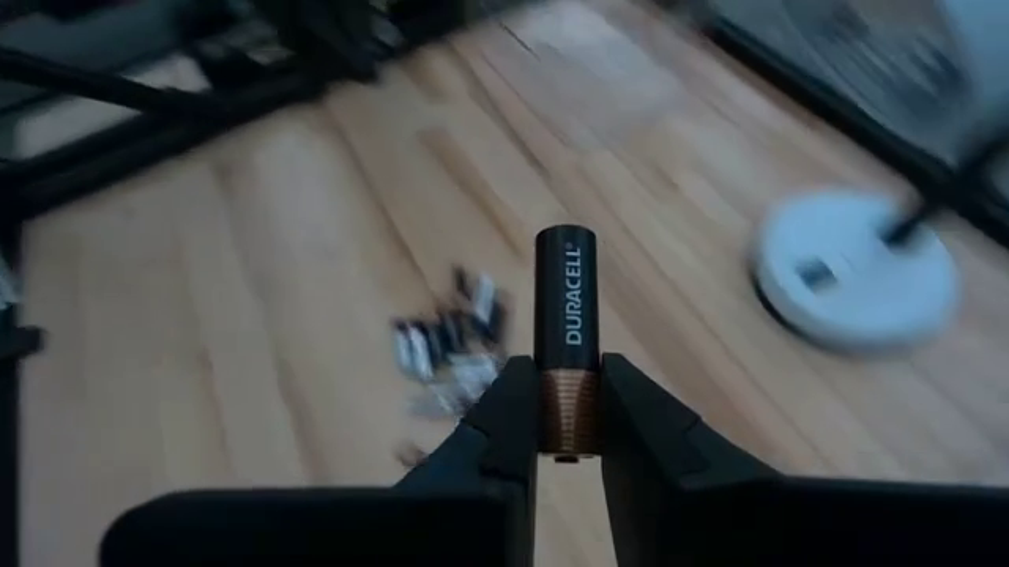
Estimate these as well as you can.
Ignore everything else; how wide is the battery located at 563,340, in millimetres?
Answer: 13 millimetres.
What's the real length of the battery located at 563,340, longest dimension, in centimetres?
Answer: 4.9 centimetres.
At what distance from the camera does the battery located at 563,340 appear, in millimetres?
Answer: 104 millimetres.
